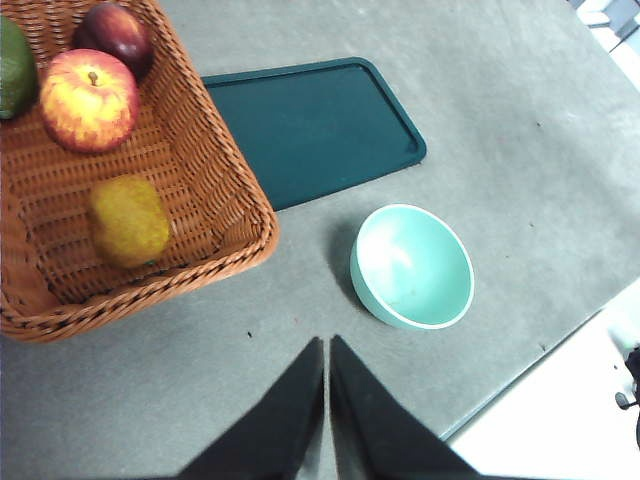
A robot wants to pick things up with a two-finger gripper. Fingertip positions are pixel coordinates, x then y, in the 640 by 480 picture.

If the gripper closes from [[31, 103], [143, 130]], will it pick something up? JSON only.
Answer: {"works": true}

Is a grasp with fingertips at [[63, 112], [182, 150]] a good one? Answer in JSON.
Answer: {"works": false, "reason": "finger_hits_object"}

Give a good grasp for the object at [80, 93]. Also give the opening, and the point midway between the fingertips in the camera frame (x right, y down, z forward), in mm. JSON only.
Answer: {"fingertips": [[23, 99], [152, 113]], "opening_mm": 89, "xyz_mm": [-184, -104, 356]}

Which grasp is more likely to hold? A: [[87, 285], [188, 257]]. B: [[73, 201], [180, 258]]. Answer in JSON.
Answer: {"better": "B", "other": "slips"}

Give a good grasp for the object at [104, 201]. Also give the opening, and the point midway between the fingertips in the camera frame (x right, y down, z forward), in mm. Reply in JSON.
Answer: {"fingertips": [[74, 241], [175, 220]], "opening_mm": 72, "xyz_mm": [-151, -8, 345]}

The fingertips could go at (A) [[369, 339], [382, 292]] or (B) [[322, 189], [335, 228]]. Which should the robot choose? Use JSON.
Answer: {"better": "A", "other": "misses"}

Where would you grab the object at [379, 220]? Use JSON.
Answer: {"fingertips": [[371, 206], [386, 245]]}

